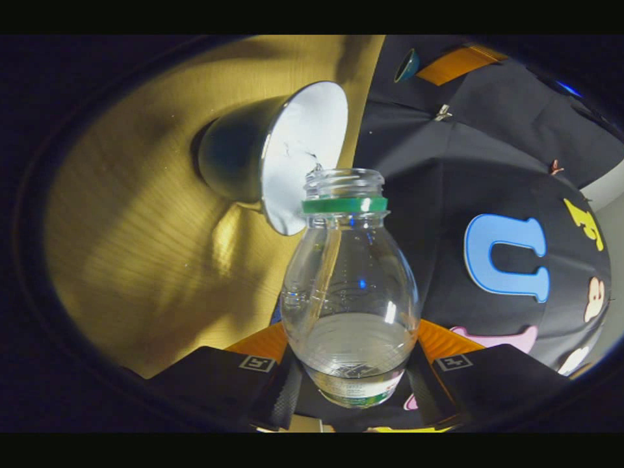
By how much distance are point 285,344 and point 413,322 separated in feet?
0.224

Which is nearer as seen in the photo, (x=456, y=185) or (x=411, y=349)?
(x=411, y=349)

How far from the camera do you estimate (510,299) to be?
35.8 cm

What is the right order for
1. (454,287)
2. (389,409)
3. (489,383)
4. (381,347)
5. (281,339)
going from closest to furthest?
(489,383) → (381,347) → (281,339) → (389,409) → (454,287)

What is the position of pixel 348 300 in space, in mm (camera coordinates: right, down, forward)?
(14, 30, 79)

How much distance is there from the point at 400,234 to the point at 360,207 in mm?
561

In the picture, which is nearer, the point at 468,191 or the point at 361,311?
the point at 361,311

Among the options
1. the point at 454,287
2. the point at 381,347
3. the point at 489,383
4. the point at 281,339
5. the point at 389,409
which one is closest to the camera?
the point at 489,383

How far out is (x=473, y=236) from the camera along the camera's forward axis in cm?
47.9

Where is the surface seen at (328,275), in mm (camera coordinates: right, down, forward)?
(6, 18, 83)

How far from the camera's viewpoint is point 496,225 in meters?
0.457

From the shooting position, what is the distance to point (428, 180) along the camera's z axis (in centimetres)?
57.3

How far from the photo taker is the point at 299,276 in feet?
0.293

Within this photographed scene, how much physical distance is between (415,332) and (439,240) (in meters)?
0.550

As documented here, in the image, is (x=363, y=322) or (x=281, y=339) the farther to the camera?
(x=281, y=339)

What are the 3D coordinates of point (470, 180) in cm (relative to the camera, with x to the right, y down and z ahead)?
(48.0, -20.9, 51.8)

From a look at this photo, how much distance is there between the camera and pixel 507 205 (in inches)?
17.95

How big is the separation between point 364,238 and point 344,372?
0.071 metres

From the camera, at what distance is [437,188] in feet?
1.846

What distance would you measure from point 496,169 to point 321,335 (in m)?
0.761

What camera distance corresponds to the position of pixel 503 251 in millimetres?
440

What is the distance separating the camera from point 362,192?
82mm

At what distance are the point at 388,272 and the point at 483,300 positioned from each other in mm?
539
